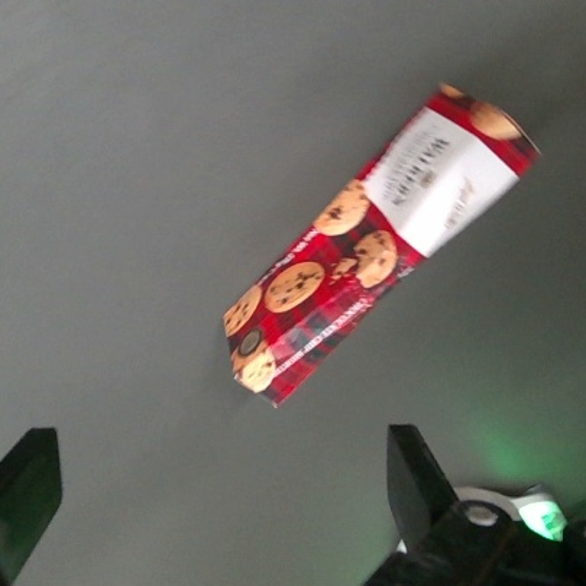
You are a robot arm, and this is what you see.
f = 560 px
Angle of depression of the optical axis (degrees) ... 62 degrees
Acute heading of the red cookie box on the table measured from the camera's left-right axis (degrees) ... 48 degrees
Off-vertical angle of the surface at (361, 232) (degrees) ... 10 degrees
